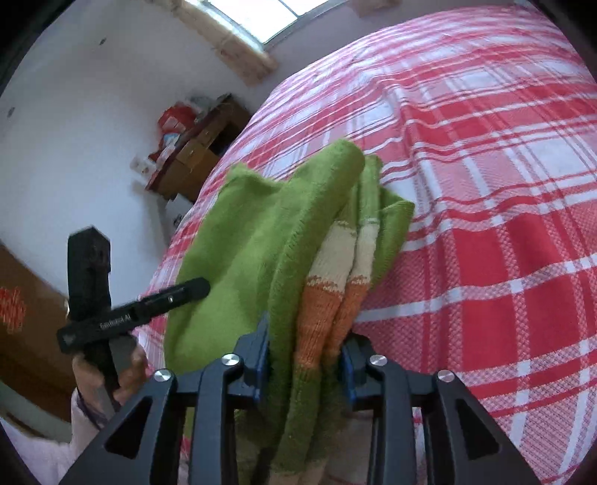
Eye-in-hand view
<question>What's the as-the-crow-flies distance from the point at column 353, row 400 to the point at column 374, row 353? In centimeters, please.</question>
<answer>It's about 2.4 centimeters.</answer>
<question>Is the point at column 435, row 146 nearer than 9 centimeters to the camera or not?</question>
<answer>no</answer>
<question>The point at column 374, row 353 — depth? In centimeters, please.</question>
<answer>Approximately 8.3 centimeters.</answer>
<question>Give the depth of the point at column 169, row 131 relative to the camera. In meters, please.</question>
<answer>It's about 1.765 meters away.</answer>
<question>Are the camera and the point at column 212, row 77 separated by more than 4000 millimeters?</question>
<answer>no</answer>
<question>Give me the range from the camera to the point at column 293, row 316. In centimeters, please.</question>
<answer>It's about 9.1 centimeters away.</answer>
